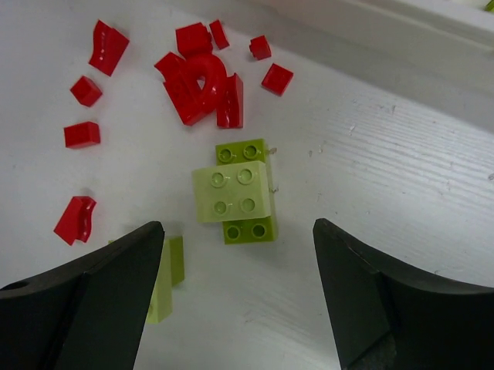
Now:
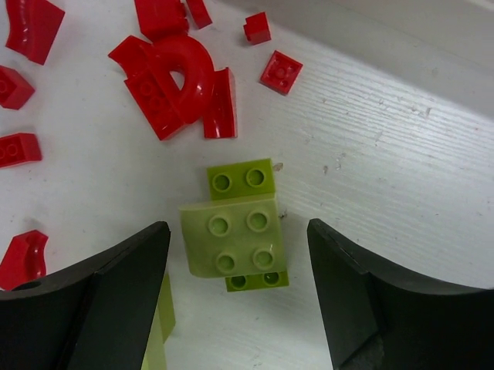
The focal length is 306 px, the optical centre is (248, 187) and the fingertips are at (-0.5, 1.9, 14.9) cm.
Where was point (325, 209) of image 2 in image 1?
[309, 186]
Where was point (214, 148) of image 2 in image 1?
[225, 135]
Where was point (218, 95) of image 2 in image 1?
[228, 94]
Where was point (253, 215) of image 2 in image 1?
[242, 170]
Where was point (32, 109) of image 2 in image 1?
[98, 107]
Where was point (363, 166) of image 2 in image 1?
[340, 151]
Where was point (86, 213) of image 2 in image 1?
[126, 184]
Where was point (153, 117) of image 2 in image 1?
[180, 108]
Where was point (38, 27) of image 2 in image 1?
[111, 50]
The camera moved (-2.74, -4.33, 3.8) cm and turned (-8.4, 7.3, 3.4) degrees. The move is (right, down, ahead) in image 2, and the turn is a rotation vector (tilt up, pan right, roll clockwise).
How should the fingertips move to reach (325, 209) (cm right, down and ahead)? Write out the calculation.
Same point in image 1: (309, 186)
Lens distortion: small
Without the rotation = (309, 186) rotated by (8.4, -7.3, -3.4) degrees = (268, 139)
Disparity in y = 139 - 209 = -70 px
Pixels from centre = 139 - 187 = -48 px
Depth = (focal length · move down - pixels from centre · move ahead) / disparity = (306 · (-4.33) - (-48) · 3.8) / (-70) = (-1324.98 - (-182.4)) / (-70) = -1142.58 / (-70) = 16.3 cm
Right of the camera = (x - centre x) · depth / focal length = (325 - 248) · 16.3 / 306 = 4.1 cm
Down from the camera = (y - centre y) · depth / focal length = (209 - 187) · 16.3 / 306 = 1.2 cm
Offset = (right, down, depth) - fingertips = (4.1, 1.2, 16.3) - (-0.5, 1.9, 14.9) = (4.6, -0.7, 1.4) cm
Is that point where the fingertips would close? maybe
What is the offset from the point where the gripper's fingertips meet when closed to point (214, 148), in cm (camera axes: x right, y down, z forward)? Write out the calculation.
Same point in image 1: (225, 135)
Lens distortion: small
Without the rotation = (225, 135) rotated by (8.4, -7.3, -3.4) degrees = (179, 89)
Disparity in y = 89 - 148 = -59 px
Pixels from centre = 89 - 187 = -98 px
Depth = (focal length · move down - pixels from centre · move ahead) / disparity = (306 · (-4.33) - (-98) · 3.8) / (-59) = (-1324.98 - (-372.4)) / (-59) = -952.58 / (-59) = 16.1 cm
Right of the camera = (x - centre x) · depth / focal length = (214 - 248) · 16.1 / 306 = -1.8 cm
Down from the camera = (y - centre y) · depth / focal length = (148 - 187) · 16.1 / 306 = -2.1 cm
Offset = (right, down, depth) - fingertips = (-1.8, -2.1, 16.1) - (-0.5, 1.9, 14.9) = (-1.3, -4.0, 1.2) cm
Is that point where the fingertips would close? no
